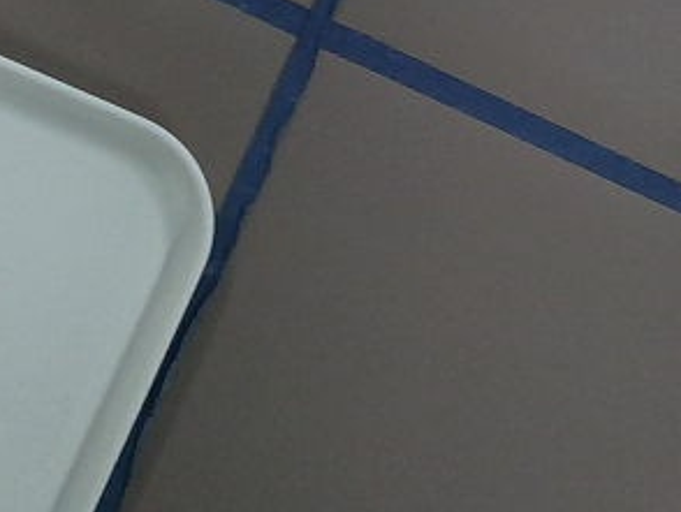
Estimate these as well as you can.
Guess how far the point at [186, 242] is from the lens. approximately 33.1 cm
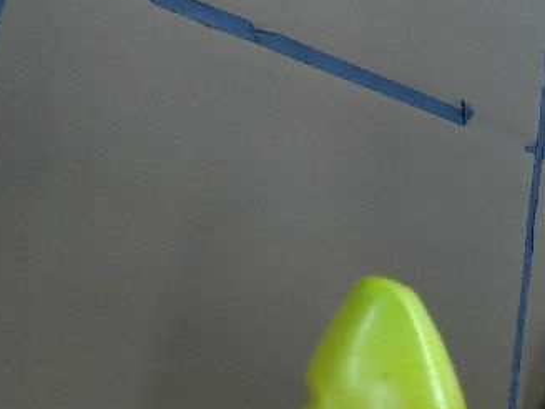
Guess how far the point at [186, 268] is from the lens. approximately 35.5 cm
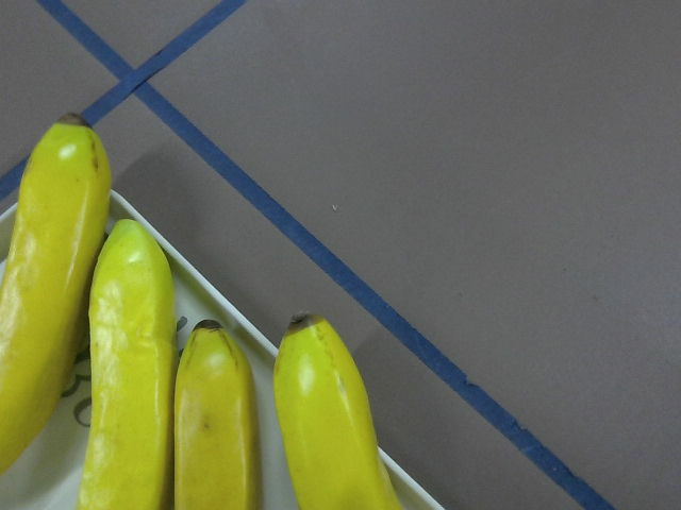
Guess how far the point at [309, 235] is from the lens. approximately 25.2 cm
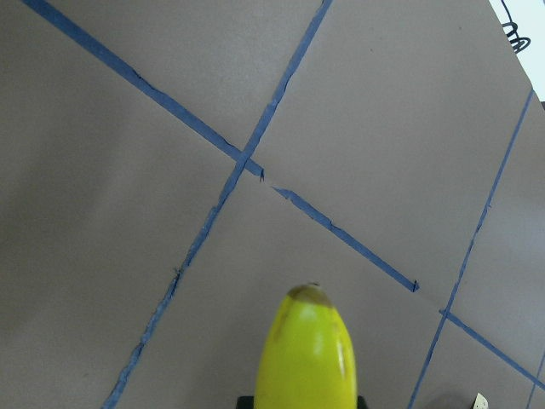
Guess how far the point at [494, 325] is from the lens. approximately 64.8 cm
